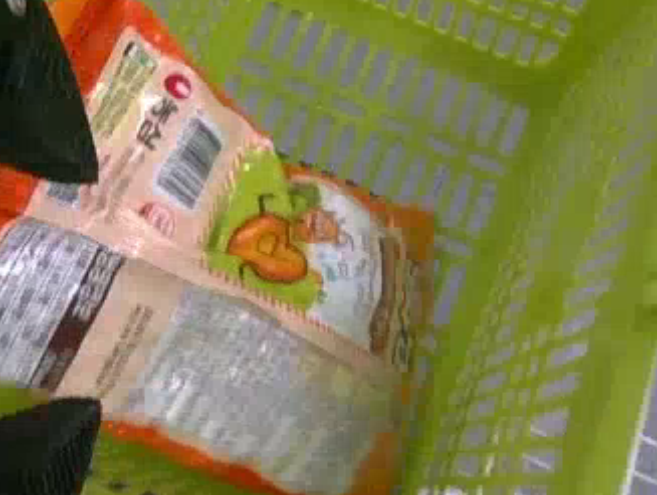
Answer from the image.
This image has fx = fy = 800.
Let me know the depth of the surface at (37,437).
148 mm
Say the depth of the surface at (45,85).
166 mm
the depth at the surface at (73,435)?
154 mm
How far is the surface at (45,85) to the surface at (53,125)?
9 mm
